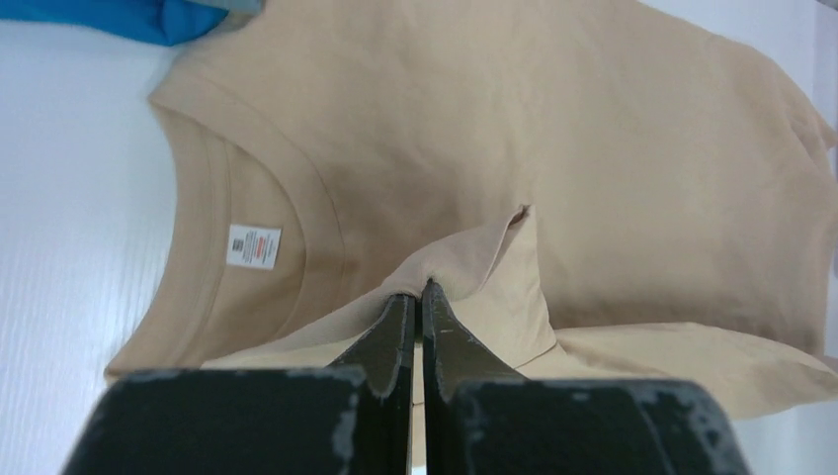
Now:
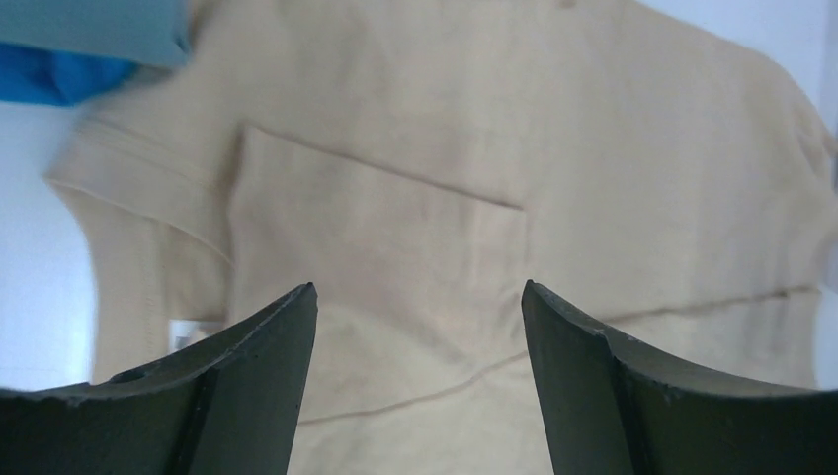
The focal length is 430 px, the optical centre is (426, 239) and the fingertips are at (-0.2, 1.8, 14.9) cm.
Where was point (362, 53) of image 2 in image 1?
[390, 22]
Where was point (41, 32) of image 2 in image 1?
out of view
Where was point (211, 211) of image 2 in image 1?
[269, 138]
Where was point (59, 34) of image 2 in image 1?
out of view
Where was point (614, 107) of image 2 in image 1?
[609, 84]
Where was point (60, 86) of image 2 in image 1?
[166, 30]
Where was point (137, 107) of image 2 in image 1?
[220, 48]
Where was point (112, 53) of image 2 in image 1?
[211, 3]
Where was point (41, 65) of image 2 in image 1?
[157, 12]
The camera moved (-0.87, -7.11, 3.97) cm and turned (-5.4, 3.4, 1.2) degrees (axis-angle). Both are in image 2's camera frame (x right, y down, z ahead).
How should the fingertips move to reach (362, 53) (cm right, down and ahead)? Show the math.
Match in image 1: (390, 22)
Lens distortion: small
Corrected for the turn = (390, 22) rotated by (5.4, -3.4, -1.2) degrees = (356, -32)
Parallax in y = -32 − 53 = -85 px
Pixels from centre = -32 − 239 = -271 px
Depth = (focal length × move down − pixels from centre × move ahead) / parallax = (430 × (-7.11) − (-271) × 3.97) / (-85) = (-3057.3 − (-1075.87)) / (-85) = -1981.43 / (-85) = 23.3 cm
Right of the camera = (x − centre x) × depth / focal length = (362 − 426) × 23.3 / 430 = -3.5 cm
Down from the camera = (y − centre y) × depth / focal length = (53 − 239) × 23.3 / 430 = -10.1 cm
From the fingertips = (right, down, depth) − fingertips = (-3.5, -10.1, 23.3) − (-0.2, 1.8, 14.9) = (-3.3, -11.9, 8.4) cm
If I closed now, would that point be between the fingertips? no
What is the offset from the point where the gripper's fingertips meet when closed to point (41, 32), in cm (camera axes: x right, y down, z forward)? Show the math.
Match in image 1: out of view, so can't triangulate
Estimated depth ≈ 14.3 cm
Right of the camera ≈ -12.9 cm
Down from the camera ≈ -7.0 cm
From the fingertips = (right, down, depth) − fingertips = (-12.9, -7.0, 14.3) − (-0.2, 1.8, 14.9) = (-12.7, -8.8, -0.6) cm
If I closed now, would that point be between the fingertips? no
